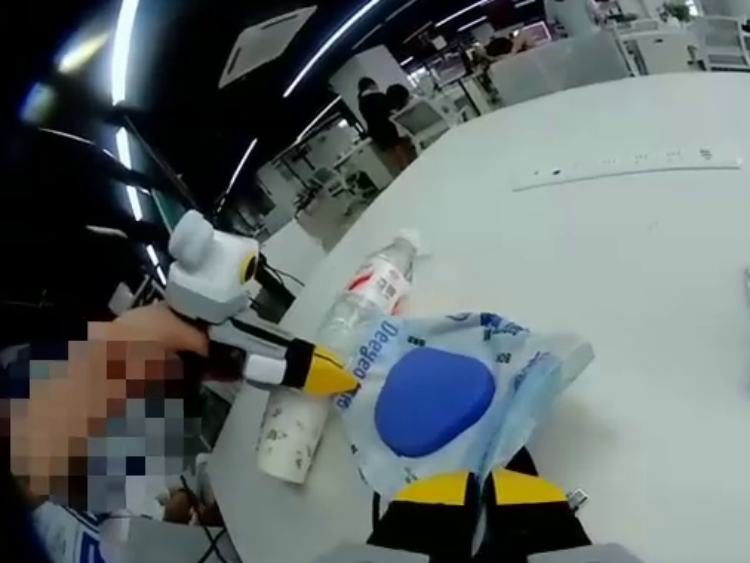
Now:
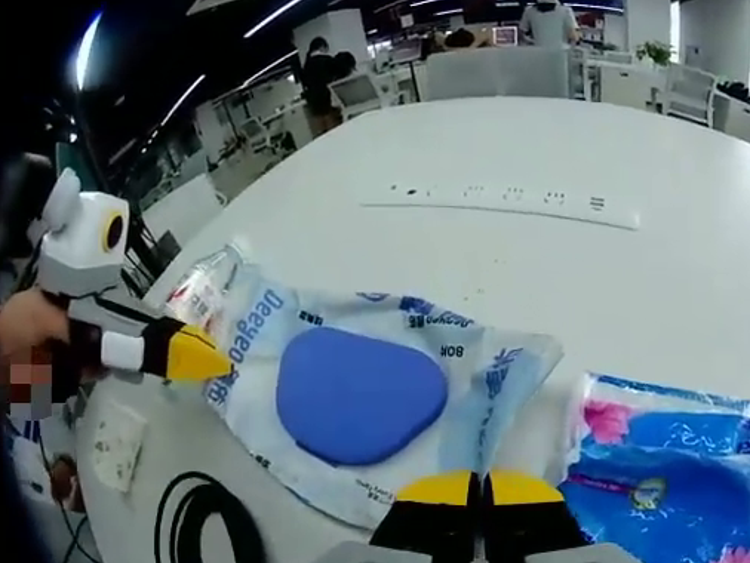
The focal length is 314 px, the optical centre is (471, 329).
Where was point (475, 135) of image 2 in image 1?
[576, 123]
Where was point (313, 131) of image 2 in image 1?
[387, 164]
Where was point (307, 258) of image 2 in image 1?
[484, 236]
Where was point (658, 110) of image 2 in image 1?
[702, 67]
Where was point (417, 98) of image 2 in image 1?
[477, 112]
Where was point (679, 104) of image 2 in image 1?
[717, 56]
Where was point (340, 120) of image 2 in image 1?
[412, 149]
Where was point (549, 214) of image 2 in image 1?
[674, 167]
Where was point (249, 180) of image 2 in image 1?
[339, 221]
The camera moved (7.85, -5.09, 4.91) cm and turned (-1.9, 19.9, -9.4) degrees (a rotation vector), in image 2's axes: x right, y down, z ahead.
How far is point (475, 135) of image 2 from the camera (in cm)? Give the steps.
In image 1: (576, 123)
Lens distortion: too large to triangulate
Depth ≈ 43.3 cm
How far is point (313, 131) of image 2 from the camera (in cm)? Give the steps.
In image 1: (387, 164)
Lens distortion: too large to triangulate
Depth ≈ 283.6 cm
